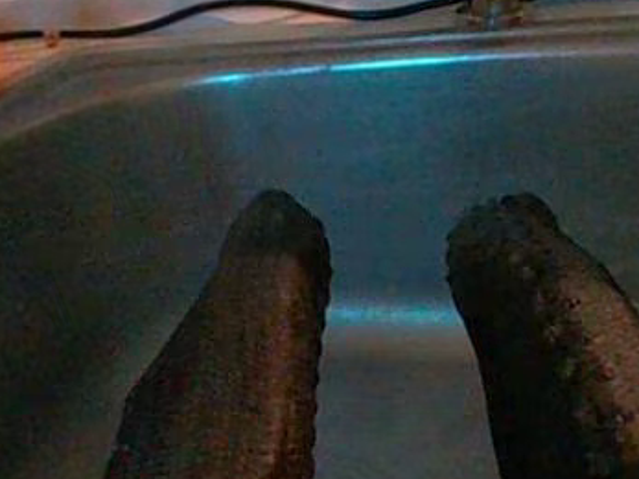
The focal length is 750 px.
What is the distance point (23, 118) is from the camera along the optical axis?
0.37 meters

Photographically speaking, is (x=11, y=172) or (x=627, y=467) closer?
(x=627, y=467)

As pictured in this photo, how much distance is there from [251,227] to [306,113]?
1.026ft

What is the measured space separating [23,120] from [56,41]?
0.14m

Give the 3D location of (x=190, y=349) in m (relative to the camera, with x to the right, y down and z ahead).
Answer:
(-0.012, 0.010, 0.070)

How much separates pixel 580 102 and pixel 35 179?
10.75 inches

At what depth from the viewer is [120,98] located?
0.39 m

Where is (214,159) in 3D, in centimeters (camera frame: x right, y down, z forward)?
(-5.8, -4.5, 40.7)

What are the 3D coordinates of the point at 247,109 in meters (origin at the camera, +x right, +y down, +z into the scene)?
(-0.039, -0.072, 0.399)

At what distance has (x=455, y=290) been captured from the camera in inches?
3.95

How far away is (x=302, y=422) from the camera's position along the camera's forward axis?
6.6cm

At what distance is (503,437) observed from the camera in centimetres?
7.9

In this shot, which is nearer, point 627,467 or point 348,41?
point 627,467

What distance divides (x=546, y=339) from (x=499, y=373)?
0.01 metres

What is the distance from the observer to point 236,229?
91mm

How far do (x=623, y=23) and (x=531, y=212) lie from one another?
0.32 metres

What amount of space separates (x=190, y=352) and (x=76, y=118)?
1.109 ft

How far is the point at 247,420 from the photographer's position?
63 mm

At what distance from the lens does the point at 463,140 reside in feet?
1.26

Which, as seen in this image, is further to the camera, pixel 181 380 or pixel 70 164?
pixel 70 164

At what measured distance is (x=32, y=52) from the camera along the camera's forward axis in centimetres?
46.7
